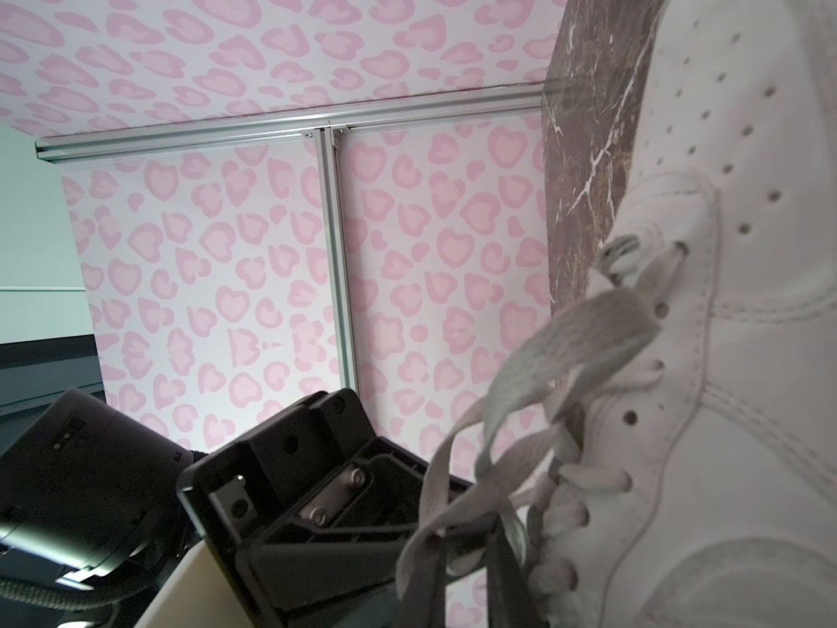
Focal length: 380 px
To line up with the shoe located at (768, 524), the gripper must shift right.
